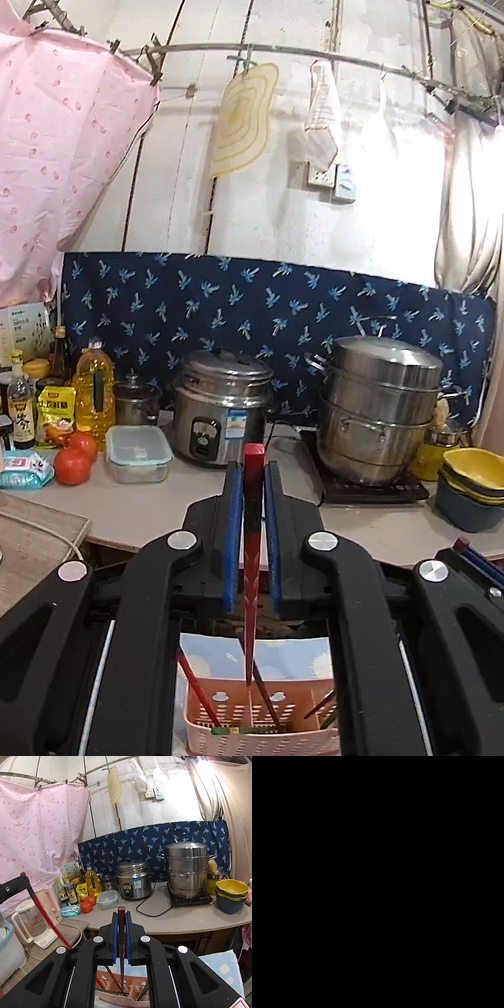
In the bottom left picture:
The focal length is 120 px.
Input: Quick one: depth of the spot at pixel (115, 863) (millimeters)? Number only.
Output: 1121
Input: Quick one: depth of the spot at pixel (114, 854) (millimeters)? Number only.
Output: 1084
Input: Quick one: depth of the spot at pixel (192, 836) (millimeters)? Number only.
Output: 832
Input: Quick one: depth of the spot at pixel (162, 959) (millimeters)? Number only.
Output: 56
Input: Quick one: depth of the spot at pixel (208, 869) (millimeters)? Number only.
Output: 687
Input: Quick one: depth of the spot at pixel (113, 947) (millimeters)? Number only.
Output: 72
